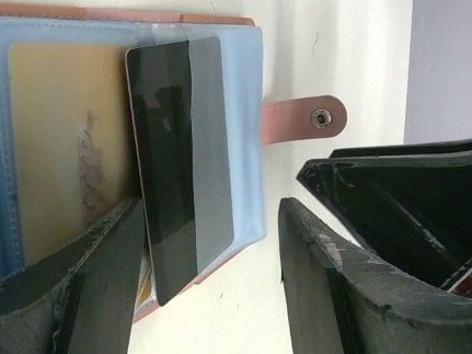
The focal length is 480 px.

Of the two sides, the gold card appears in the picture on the left.
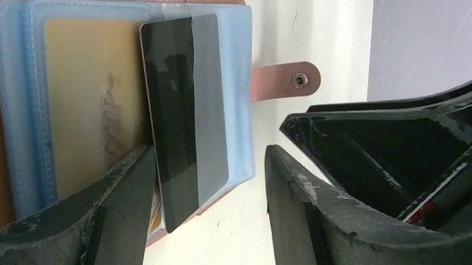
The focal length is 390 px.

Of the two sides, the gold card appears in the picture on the left.
